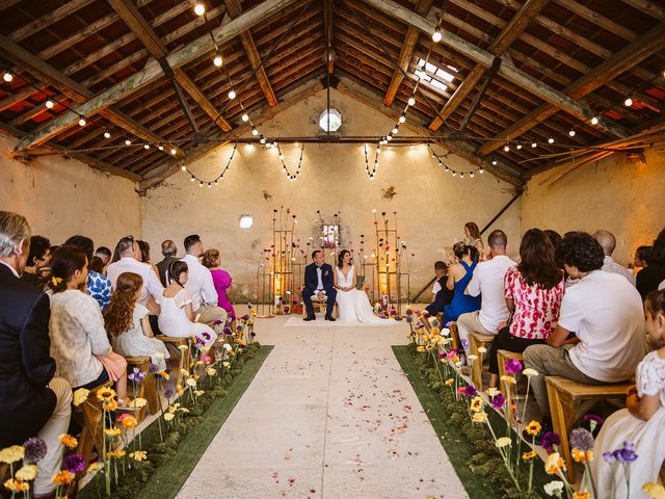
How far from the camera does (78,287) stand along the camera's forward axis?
2875mm

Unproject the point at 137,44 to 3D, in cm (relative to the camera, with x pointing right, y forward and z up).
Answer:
(-284, 684, 299)

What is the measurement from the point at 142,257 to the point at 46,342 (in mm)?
3650

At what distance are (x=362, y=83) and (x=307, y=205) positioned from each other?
3.16 metres

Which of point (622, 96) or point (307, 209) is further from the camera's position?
point (307, 209)

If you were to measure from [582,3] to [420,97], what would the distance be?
16.0ft

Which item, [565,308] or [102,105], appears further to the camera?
[102,105]

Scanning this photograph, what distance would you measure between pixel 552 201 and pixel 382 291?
4226 mm

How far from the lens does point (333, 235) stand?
1141 centimetres

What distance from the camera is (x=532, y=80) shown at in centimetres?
696

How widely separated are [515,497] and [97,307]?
2521 mm

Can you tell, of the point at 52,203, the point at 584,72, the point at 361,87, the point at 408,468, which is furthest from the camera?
the point at 361,87

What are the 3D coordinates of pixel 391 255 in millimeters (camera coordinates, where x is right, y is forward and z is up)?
(1434, 11461, -140)

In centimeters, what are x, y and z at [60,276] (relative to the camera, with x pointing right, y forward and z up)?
(-161, 278, -16)

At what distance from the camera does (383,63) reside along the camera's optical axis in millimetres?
9508

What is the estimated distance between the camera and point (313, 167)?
37.9ft

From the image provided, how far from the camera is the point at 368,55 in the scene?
376 inches

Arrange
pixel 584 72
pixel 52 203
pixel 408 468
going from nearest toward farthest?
pixel 408 468
pixel 584 72
pixel 52 203

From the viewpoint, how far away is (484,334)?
420 cm

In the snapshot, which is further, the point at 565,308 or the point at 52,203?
the point at 52,203

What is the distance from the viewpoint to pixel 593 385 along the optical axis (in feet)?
8.61

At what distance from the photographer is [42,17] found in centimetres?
534

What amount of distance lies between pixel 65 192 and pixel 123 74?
251cm
